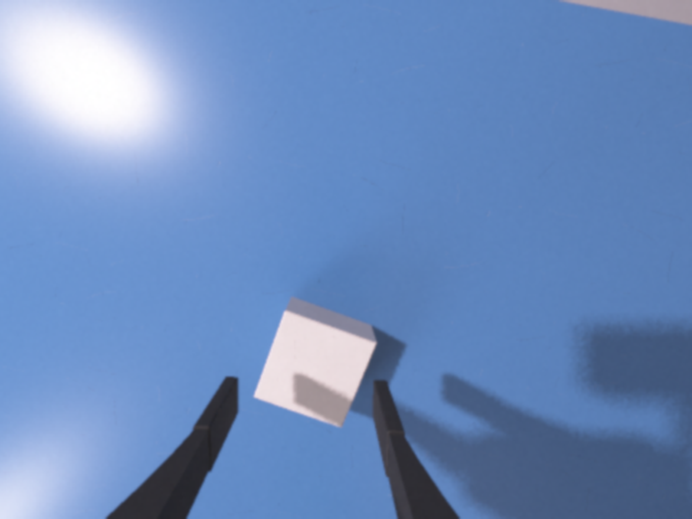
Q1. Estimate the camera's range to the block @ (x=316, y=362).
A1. Close to 20.3 centimeters.

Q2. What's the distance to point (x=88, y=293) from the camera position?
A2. That's 22.2 centimeters.

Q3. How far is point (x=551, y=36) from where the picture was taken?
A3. I'd say 21.1 centimeters.

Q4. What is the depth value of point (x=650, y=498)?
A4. Roughly 26.4 centimeters.

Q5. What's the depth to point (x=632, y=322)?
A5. Its depth is about 24.2 centimeters.

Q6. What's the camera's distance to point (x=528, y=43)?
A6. Roughly 21.1 centimeters.

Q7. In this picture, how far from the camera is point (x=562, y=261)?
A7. That's 23.3 centimeters.

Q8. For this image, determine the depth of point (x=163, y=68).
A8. Close to 20.2 centimeters.

